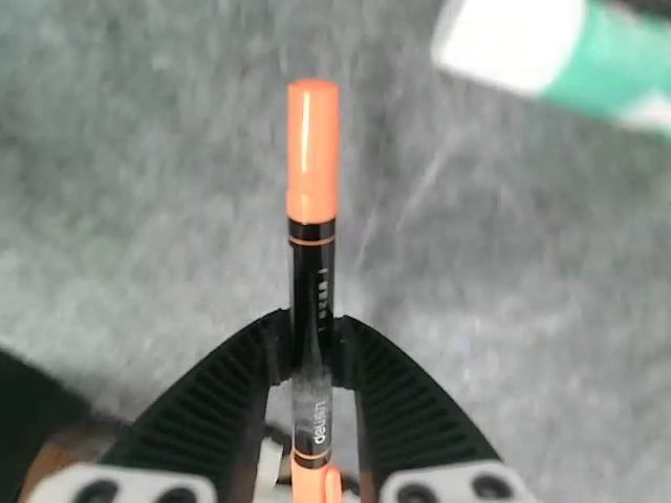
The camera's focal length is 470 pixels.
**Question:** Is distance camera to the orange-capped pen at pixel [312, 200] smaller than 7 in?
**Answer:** Yes

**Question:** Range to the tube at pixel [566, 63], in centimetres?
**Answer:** About 9.1 cm

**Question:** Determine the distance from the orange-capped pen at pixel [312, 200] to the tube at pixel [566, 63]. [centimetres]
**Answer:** About 5.5 cm

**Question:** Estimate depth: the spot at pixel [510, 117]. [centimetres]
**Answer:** About 11.6 cm

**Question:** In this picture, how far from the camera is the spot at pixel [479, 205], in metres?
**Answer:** About 0.131 m

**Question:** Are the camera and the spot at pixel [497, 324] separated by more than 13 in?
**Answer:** No

